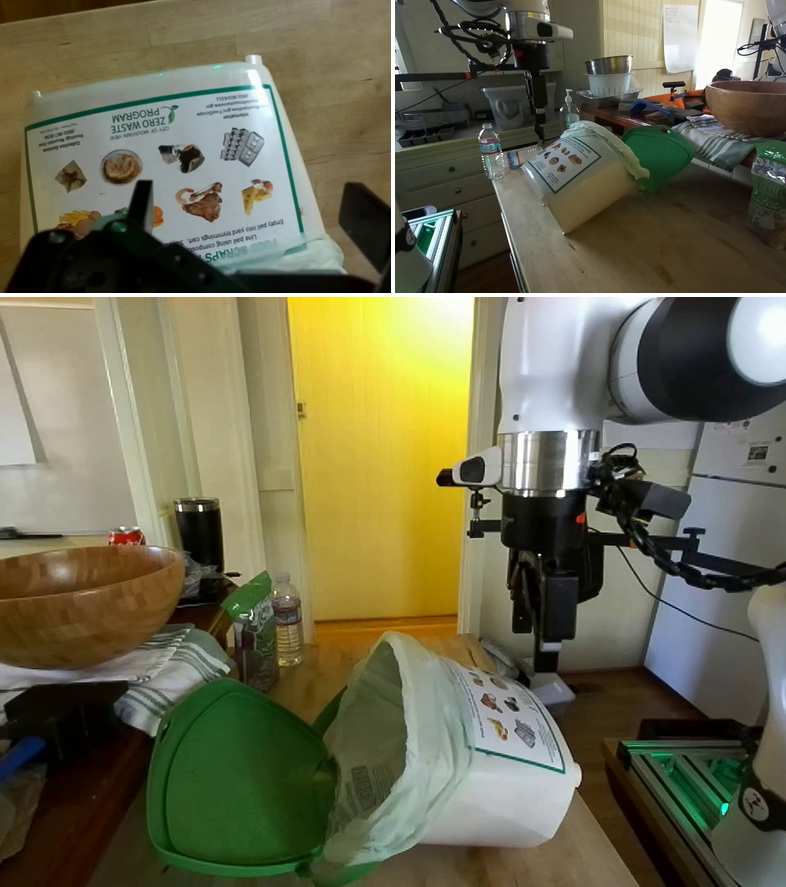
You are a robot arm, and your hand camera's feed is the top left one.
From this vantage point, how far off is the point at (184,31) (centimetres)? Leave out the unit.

37.7

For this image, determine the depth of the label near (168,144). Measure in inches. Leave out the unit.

9.5

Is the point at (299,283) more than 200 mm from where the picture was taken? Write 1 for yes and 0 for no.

0

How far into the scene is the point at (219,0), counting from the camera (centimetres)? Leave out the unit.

37.2

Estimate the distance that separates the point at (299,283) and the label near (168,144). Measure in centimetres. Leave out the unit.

16.1

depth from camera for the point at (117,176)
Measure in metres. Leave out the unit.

0.240

